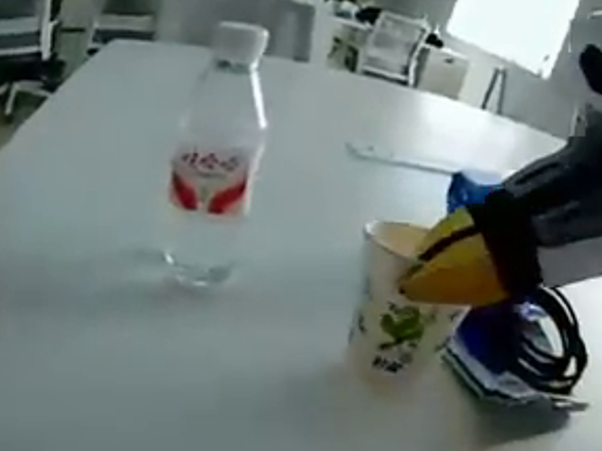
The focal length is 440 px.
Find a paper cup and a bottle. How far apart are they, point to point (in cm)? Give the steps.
Paper cup: at (397, 334), depth ≈ 22.7 cm
Bottle: at (221, 141), depth ≈ 23.4 cm
Gap in the image plane ≈ 14.2 cm
Depth gap = 23.4 - 22.7 = 0.7 cm
Straight-line distance = sqrt(gap in the image plane^2 + depth gap^2) = sqrt(14.2^2 + 0.7^2) = 14.2 cm
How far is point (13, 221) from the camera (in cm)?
29.4
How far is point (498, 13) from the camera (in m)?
3.383
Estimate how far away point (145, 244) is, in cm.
32.0
